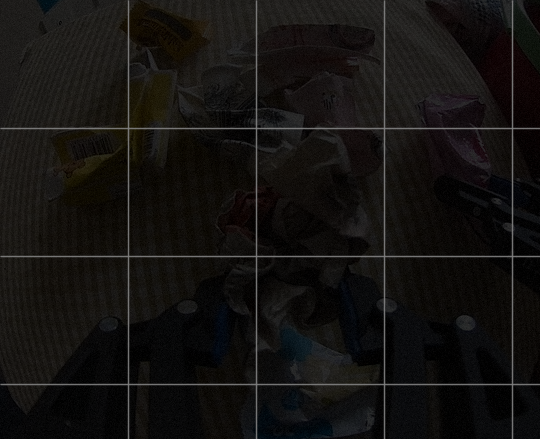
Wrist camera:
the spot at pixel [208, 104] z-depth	132 millimeters
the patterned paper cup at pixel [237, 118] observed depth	136 millimeters
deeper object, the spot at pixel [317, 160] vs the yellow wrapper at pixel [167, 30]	The yellow wrapper at pixel [167, 30]
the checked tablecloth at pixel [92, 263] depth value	146 millimeters
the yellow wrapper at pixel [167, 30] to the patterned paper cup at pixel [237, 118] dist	104 millimeters
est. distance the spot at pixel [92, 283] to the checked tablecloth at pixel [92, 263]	13 millimeters
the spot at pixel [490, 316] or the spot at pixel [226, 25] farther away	The spot at pixel [226, 25]
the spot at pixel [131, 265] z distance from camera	148 millimeters
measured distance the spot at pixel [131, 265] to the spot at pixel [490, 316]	258 millimeters
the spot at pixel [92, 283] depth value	143 millimeters
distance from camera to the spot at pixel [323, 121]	139 millimeters
